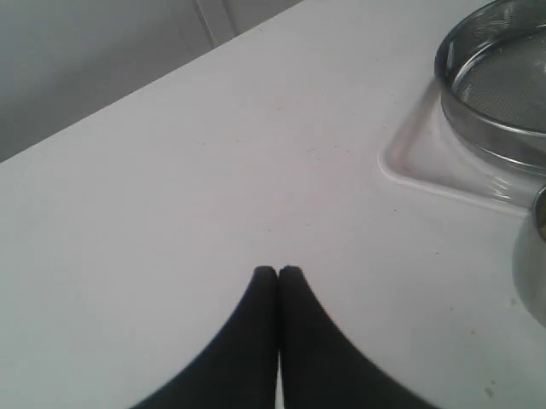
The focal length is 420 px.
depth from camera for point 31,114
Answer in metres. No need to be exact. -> 0.92 m.
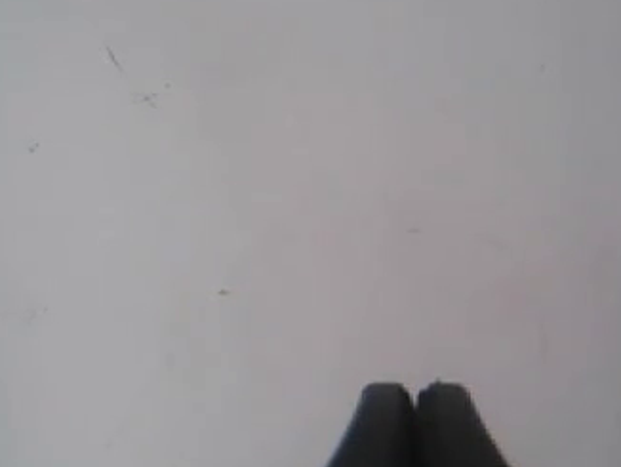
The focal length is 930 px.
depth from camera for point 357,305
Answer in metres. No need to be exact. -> 0.28 m.
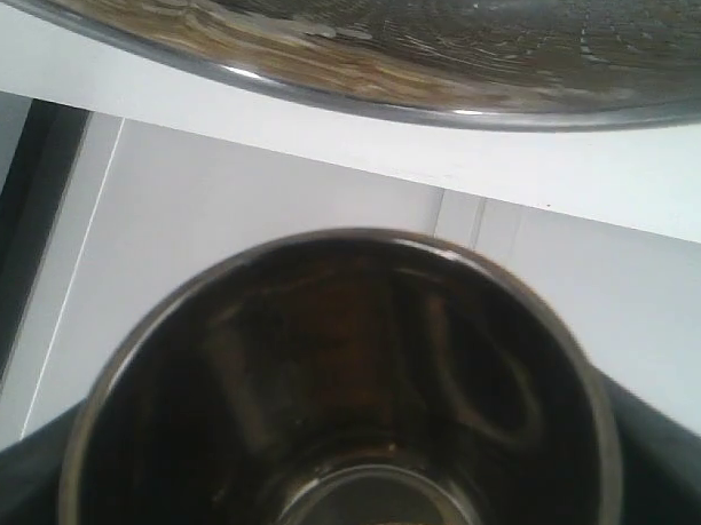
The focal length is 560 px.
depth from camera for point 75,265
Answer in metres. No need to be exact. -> 0.96 m.
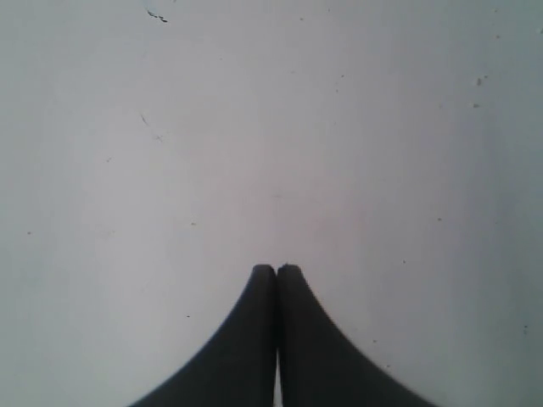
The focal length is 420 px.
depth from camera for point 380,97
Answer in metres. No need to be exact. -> 0.29 m.
